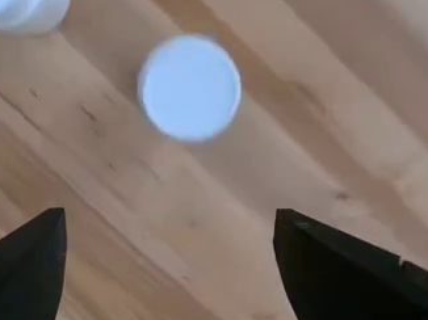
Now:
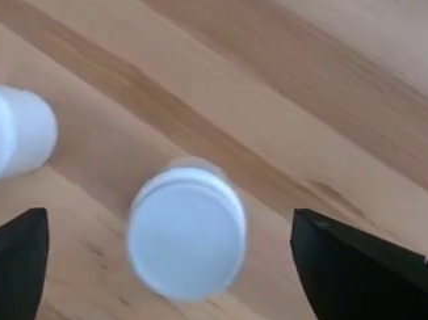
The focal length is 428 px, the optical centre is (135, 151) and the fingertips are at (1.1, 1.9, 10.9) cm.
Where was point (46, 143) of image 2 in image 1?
[61, 6]
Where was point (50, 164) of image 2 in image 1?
[60, 30]
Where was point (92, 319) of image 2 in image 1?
[83, 181]
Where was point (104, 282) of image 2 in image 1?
[94, 147]
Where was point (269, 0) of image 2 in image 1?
out of view
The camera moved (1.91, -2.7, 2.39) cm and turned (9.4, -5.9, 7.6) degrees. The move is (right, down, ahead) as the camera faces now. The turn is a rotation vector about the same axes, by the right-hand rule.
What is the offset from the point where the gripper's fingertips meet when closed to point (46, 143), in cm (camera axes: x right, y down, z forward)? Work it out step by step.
Same point in image 1: (61, 6)
Lens distortion: small
With the camera's turn undone = (61, 6) rotated by (-9.4, 5.9, -7.6) degrees = (95, 90)
Disparity in y = 90 − 143 = -53 px
Pixels from centre = 90 − 151 = -61 px
Depth = (focal length × move down − pixels from centre × move ahead) / disparity = (428 × (-2.7) − (-61) × 2.39) / (-53) = (-1155.6 − (-145.79)) / (-53) = -1009.81 / (-53) = 19.1 cm
Right of the camera = (x − centre x) × depth / focal length = (46 − 135) × 19.1 / 428 = -4.0 cm
Down from the camera = (y − centre y) × depth / focal length = (143 − 151) × 19.1 / 428 = -0.4 cm
From the fingertips = (right, down, depth) − fingertips = (-4.0, -0.4, 19.1) − (1.1, 1.9, 10.9) = (-5.1, -2.3, 8.2) cm
Is that point where the fingertips would close? no
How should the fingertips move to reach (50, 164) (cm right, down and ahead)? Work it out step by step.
Same point in image 1: (60, 30)
Lens distortion: small
With the camera's turn undone = (60, 30) rotated by (-9.4, 5.9, -7.6) degrees = (96, 112)
Disparity in y = 112 − 164 = -52 px
Pixels from centre = 112 − 151 = -39 px
Depth = (focal length × move down − pixels from centre × move ahead) / disparity = (428 × (-2.7) − (-39) × 2.39) / (-52) = (-1155.6 − (-93.21)) / (-52) = -1062.39 / (-52) = 20.4 cm
Right of the camera = (x − centre x) × depth / focal length = (50 − 135) × 20.4 / 428 = -4.1 cm
Down from the camera = (y − centre y) × depth / focal length = (164 − 151) × 20.4 / 428 = 0.6 cm
From the fingertips = (right, down, depth) − fingertips = (-4.1, 0.6, 20.4) − (1.1, 1.9, 10.9) = (-5.2, -1.3, 9.5) cm
Is that point where the fingertips would close? no
